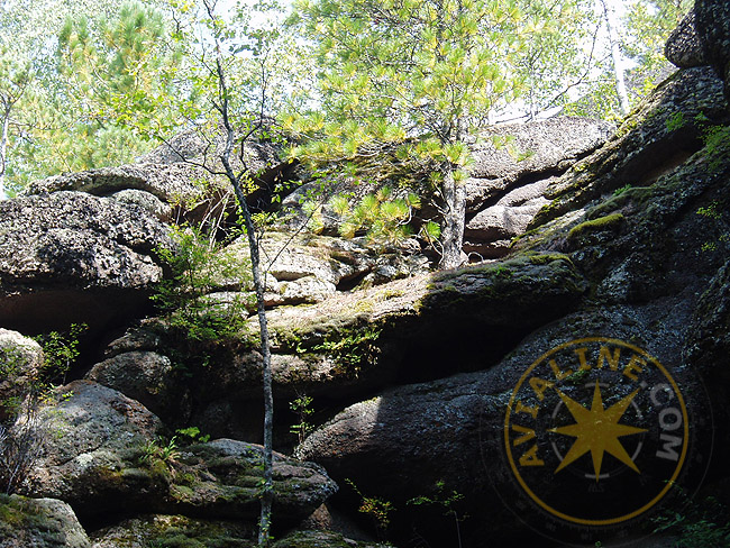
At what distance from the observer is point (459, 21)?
29.7ft

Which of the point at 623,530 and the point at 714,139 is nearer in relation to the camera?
the point at 623,530

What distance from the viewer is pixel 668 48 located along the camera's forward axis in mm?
8883

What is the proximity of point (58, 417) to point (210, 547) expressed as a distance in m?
2.18

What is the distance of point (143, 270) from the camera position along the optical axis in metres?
7.38

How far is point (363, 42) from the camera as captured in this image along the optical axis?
9.47 m

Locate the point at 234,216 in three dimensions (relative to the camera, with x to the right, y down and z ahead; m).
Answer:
(-2.80, -1.24, 11.30)

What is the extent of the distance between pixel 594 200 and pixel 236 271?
6.03 meters

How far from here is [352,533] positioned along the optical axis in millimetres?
5875

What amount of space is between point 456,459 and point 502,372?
1.19 meters

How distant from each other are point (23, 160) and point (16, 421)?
11.5 m

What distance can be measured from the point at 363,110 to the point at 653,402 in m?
6.45

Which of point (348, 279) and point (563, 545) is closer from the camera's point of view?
point (563, 545)

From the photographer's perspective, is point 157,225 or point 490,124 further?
point 490,124

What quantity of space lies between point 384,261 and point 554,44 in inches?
497

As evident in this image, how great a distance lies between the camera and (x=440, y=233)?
389 inches

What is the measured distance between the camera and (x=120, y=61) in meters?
10.4

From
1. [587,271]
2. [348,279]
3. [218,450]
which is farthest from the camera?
[348,279]

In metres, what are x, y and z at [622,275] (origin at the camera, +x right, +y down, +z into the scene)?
(3.24, 0.02, 6.64)

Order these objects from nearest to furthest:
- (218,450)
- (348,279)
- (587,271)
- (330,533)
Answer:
(330,533), (218,450), (587,271), (348,279)

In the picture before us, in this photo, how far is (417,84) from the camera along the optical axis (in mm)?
8555

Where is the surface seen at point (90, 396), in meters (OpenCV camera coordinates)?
(-3.12, 1.40, 6.01)

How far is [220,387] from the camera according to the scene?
7.21 meters
